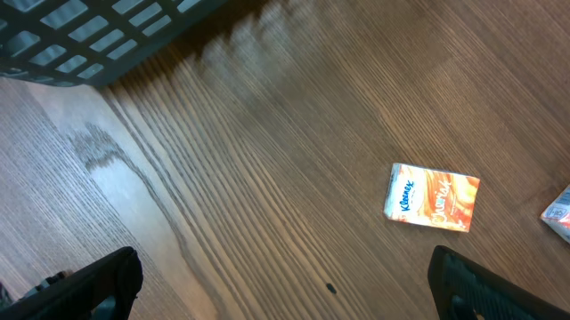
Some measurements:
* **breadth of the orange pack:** 5 cm.
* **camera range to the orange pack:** 26 cm.
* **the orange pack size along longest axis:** 7 cm.
